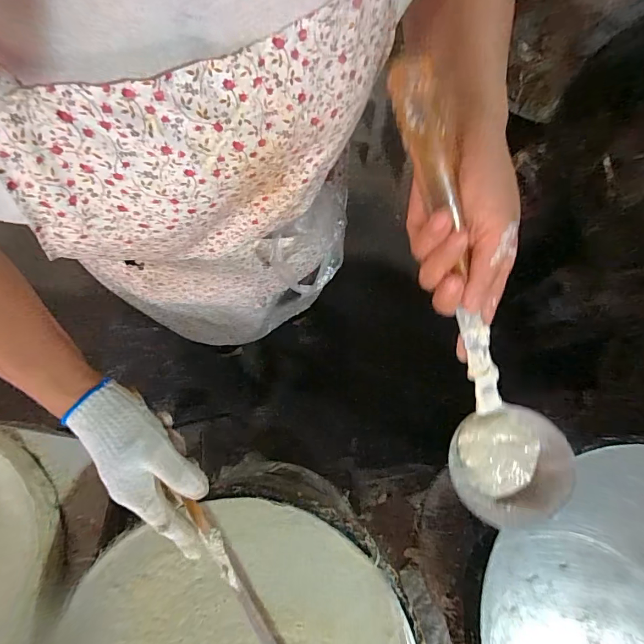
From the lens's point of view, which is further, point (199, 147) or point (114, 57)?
point (199, 147)

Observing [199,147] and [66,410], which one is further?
[66,410]

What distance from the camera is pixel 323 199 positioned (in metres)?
0.396

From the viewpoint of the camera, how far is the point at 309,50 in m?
0.218

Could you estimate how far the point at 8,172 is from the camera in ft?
0.645

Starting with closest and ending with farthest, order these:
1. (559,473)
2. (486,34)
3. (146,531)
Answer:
(486,34)
(559,473)
(146,531)

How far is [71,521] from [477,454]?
0.555 metres

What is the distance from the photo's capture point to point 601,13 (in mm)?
807

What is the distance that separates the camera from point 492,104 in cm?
29.4

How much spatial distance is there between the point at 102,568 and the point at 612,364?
0.970 metres

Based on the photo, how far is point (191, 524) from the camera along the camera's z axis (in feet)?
1.271

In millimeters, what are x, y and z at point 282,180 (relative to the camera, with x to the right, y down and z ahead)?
(-28, -101, 296)

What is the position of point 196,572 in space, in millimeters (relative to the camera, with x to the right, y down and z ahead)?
(-131, 261, 426)

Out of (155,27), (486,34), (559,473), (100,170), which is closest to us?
(155,27)

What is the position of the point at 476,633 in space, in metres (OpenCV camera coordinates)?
(0.164, 0.331, 0.435)

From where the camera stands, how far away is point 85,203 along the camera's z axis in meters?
0.230

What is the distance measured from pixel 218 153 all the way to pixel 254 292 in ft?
1.009

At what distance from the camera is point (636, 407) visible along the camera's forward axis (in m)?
0.812

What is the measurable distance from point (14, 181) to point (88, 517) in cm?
53.7

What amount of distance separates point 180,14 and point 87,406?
29.4 cm

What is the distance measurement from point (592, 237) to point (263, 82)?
0.953 metres

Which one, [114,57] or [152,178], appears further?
[152,178]

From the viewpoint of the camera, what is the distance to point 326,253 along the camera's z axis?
0.382 metres
